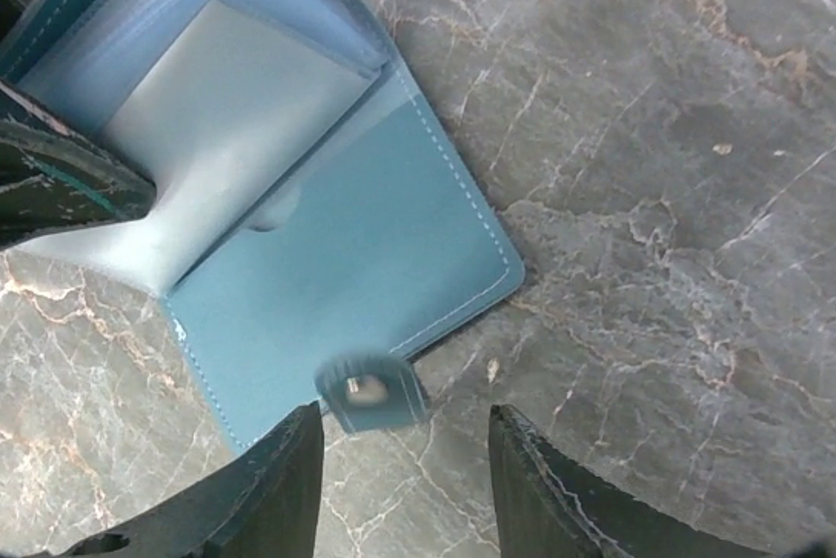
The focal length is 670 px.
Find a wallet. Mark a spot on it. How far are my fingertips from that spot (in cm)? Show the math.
Where the fingertips would meet: at (404, 418), depth: about 15.0 cm
Wallet: at (317, 249), depth: about 18.9 cm
Forward = object depth - fingertip depth = 18.9 - 15.0 = 3.9 cm
Right of the fingertips: about -2.5 cm
Down from the fingertips: about -4.3 cm
Distance = sqrt(forward^2 + right^2 + down^2) = sqrt(3.9^2 + (-2.5)^2 + (-4.3)^2) = 6.3 cm
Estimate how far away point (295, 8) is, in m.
0.145
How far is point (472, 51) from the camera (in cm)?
17.6
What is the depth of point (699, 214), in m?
0.153
